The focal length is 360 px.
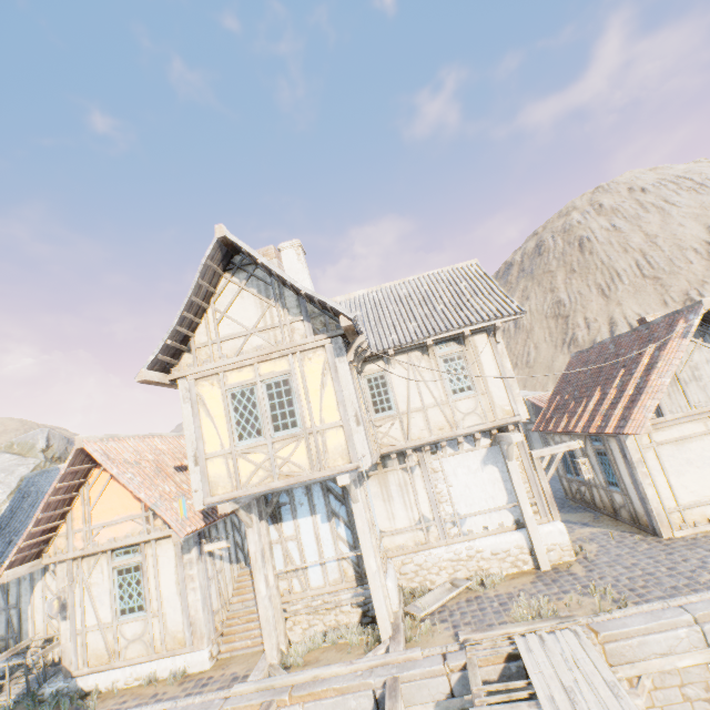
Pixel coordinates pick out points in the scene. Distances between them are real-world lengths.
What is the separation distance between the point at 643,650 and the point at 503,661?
248 centimetres

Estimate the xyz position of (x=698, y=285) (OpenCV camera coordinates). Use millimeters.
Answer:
(46032, -9296, 47594)

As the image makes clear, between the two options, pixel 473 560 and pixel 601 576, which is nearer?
pixel 601 576

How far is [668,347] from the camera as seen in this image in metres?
10.4

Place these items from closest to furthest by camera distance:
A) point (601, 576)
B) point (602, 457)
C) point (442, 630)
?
1. point (442, 630)
2. point (601, 576)
3. point (602, 457)

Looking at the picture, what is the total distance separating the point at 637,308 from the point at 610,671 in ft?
195

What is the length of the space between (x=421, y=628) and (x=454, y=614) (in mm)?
1140

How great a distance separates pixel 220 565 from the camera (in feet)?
34.7

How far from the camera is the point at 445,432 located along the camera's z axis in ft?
34.9

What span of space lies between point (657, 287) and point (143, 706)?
68.1m

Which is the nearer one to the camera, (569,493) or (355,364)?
(355,364)

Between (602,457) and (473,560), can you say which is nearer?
(473,560)

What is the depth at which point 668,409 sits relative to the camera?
10.4 metres

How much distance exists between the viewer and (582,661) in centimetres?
589

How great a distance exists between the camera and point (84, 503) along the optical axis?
10.1 metres

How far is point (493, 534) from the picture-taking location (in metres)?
10.4

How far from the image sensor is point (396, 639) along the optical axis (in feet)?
25.5

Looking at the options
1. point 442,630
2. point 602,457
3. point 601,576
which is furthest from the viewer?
point 602,457

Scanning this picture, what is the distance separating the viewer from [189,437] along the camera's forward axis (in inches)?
327

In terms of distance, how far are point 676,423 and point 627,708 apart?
27.3 feet

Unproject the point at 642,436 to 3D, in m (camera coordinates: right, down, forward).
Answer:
(8.43, 2.39, 10.39)

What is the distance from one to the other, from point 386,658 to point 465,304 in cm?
950

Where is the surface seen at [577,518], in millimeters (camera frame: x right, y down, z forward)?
(8047, 5920, 12844)
